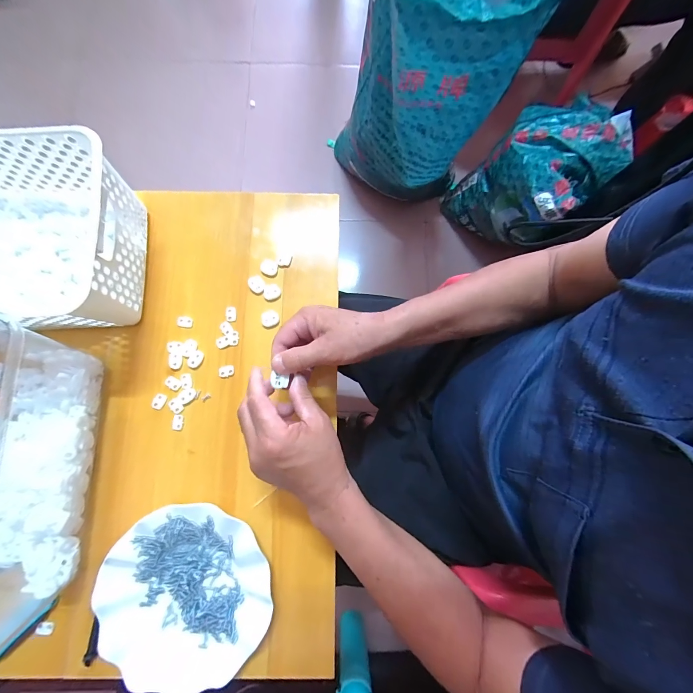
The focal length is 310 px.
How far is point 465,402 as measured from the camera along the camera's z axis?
1.315 feet

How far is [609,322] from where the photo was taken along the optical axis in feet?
0.757

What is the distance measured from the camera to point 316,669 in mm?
343

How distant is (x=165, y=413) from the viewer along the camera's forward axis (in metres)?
0.386

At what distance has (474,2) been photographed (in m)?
0.417

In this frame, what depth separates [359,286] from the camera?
124.8cm

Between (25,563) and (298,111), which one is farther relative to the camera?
(298,111)

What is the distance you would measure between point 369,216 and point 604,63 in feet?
3.565

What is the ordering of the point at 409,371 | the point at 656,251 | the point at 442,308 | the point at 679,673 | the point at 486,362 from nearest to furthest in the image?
the point at 679,673, the point at 656,251, the point at 442,308, the point at 486,362, the point at 409,371

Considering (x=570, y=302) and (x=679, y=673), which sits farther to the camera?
(x=570, y=302)

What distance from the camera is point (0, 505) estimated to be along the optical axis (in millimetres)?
345

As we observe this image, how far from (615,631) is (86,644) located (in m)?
0.511

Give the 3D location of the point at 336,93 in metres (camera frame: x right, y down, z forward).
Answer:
(-0.036, -0.899, 1.092)

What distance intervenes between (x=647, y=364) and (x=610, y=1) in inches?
37.44

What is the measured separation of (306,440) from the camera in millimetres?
283

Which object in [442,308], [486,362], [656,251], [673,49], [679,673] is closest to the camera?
[679,673]

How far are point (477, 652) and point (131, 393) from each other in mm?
455

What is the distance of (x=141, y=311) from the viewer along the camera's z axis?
401 mm

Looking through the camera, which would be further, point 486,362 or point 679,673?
point 486,362

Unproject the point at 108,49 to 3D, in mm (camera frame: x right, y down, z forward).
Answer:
(-839, -1046, 1079)

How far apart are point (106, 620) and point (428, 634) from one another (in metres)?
0.338

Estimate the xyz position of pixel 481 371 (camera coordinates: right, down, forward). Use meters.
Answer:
(0.168, 0.031, 0.381)

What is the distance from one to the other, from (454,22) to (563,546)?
639 mm
